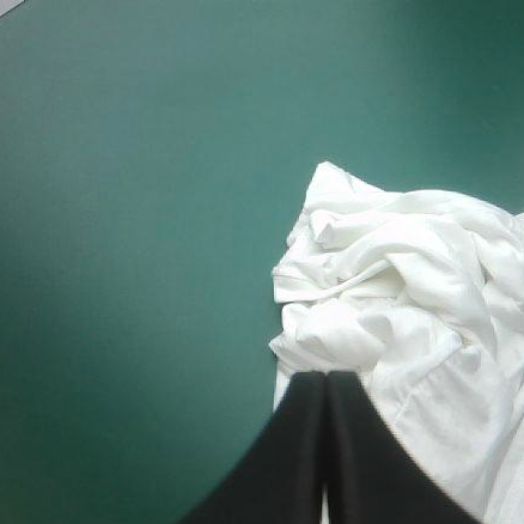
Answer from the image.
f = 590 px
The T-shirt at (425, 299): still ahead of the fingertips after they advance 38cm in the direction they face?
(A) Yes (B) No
B
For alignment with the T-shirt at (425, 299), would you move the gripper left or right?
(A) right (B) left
A
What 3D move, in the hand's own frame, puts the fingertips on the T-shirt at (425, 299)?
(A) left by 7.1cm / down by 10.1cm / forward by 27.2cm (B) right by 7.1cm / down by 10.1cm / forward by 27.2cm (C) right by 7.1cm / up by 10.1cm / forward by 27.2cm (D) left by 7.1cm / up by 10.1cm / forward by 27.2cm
B
